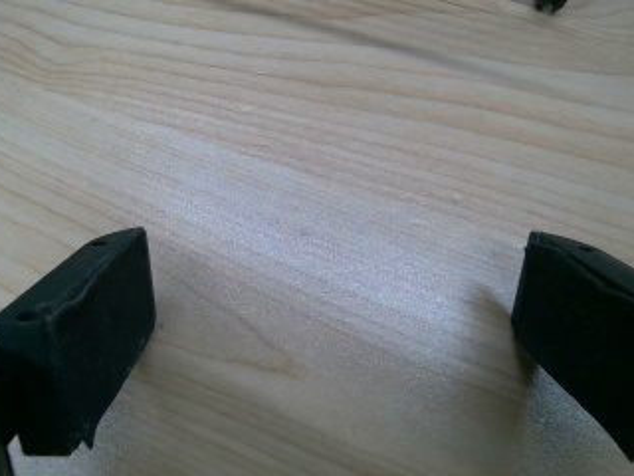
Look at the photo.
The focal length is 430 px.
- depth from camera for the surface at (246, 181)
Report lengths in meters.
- approximately 0.117 meters
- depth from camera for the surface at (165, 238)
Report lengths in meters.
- approximately 0.108 meters
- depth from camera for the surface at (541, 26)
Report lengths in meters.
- approximately 0.148 meters
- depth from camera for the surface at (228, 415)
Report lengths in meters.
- approximately 0.090 meters
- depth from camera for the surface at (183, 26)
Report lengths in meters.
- approximately 0.143 meters
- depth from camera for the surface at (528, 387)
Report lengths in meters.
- approximately 0.096 meters
